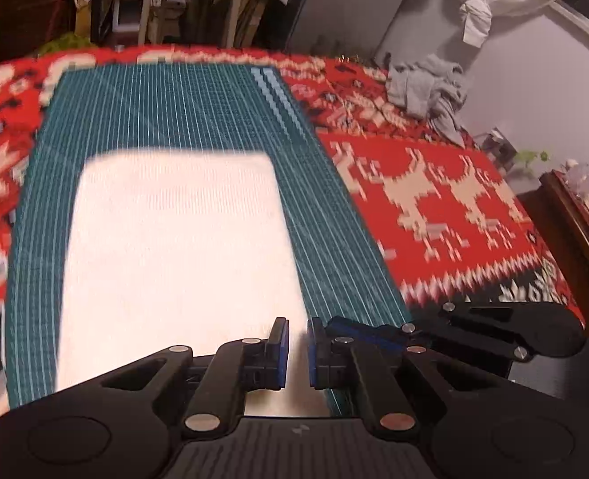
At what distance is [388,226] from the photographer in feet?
1.023

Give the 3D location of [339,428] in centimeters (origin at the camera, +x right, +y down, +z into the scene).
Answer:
(0.9, 3.8, 5.9)

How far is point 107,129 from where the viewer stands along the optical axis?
27.5 cm

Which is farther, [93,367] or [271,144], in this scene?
[271,144]

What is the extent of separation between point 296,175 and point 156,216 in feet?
0.517

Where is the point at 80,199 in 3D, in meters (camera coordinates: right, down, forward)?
(-0.134, -0.026, 0.174)

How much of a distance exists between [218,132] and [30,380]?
0.902 feet

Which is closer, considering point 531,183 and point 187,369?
point 187,369

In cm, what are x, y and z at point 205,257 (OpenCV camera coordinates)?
(-5.1, 1.0, 18.6)

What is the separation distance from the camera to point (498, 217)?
0.392m

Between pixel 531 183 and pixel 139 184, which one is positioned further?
pixel 531 183

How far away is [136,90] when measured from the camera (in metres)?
0.323

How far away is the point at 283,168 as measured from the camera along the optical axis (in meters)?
0.312

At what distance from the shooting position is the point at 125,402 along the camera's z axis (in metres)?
0.061

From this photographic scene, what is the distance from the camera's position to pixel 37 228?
0.198 meters

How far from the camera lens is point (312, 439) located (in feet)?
0.183

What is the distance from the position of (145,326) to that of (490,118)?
1453 mm

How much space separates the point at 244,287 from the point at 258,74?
33.8cm

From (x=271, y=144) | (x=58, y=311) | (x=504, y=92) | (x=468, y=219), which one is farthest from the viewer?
(x=504, y=92)

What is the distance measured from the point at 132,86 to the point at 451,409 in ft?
1.346

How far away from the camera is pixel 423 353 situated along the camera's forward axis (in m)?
0.090

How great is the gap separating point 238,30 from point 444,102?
1.368m

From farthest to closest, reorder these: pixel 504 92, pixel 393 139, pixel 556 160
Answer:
1. pixel 504 92
2. pixel 556 160
3. pixel 393 139
